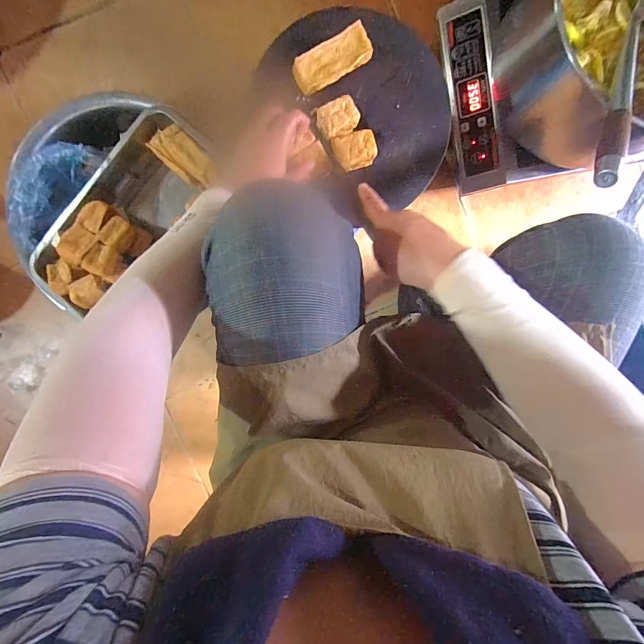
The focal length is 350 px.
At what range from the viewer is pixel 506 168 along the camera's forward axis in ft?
2.206

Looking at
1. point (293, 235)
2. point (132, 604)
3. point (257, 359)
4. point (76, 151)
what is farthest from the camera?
point (76, 151)

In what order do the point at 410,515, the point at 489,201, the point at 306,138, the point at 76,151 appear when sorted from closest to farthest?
the point at 410,515 → the point at 306,138 → the point at 76,151 → the point at 489,201

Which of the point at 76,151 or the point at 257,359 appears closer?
the point at 257,359

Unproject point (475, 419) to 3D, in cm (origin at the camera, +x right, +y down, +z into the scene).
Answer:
(17.2, 10.9, 38.9)

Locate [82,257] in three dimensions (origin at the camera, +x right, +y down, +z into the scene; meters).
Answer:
(-0.402, -0.109, 0.585)

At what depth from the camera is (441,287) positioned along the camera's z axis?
12.70 inches

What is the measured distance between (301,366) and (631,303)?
13.34 inches

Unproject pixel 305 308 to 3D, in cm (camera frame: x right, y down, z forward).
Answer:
(-1.4, -1.2, 29.7)

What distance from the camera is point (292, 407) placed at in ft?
1.063

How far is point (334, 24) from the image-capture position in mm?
472

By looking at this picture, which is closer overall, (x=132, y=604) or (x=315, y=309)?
(x=132, y=604)

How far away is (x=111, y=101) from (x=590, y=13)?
0.813 metres

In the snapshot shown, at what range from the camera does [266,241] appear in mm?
275

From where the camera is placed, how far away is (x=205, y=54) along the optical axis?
31.14 inches

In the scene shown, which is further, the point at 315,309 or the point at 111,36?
the point at 111,36

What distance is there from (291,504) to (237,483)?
0.159 ft

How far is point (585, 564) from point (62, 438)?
0.985ft

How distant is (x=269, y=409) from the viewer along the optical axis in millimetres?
325

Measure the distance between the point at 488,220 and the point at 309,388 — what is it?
0.669m

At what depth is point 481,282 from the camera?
0.310m

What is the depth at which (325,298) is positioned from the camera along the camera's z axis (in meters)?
0.306

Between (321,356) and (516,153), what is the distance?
2.020 feet
